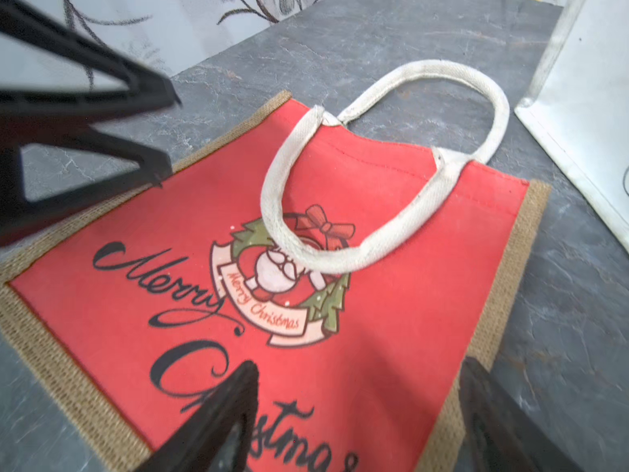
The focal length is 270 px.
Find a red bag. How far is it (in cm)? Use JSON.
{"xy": [174, 292], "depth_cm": 19.5}
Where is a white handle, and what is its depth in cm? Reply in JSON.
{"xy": [346, 260], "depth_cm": 19.0}
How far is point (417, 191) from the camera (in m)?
0.222
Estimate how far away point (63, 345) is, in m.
0.182
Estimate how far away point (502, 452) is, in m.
0.068
